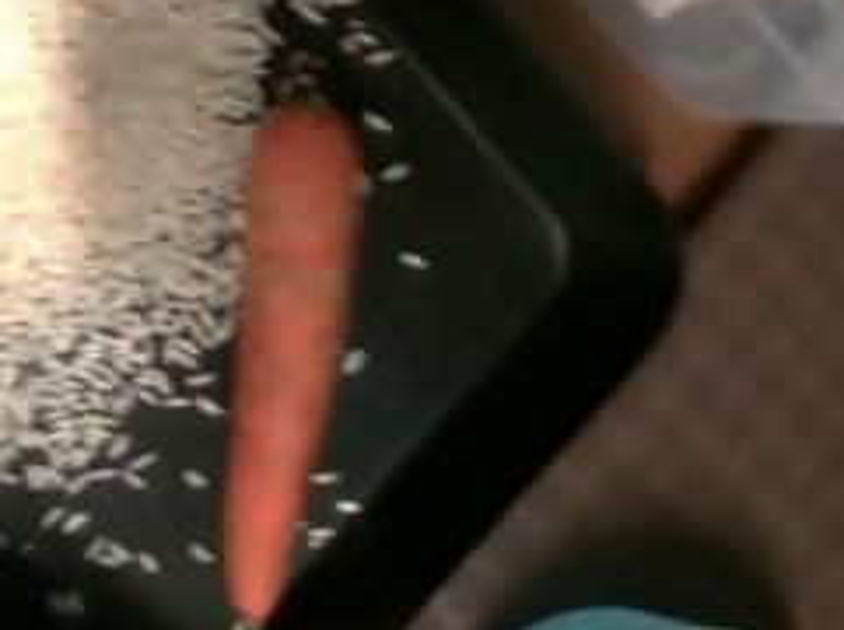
The camera is separated from the orange carrot at [288, 348] by 27 centimeters.
In the real world, the longest dimension of the orange carrot at [288, 348] is about 13 centimeters.
